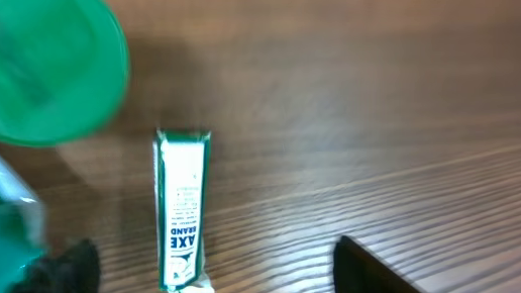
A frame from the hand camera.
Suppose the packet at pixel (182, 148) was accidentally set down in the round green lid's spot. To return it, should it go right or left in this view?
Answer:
right
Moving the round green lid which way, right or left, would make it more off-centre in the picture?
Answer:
left
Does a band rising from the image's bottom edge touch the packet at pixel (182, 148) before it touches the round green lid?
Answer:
yes
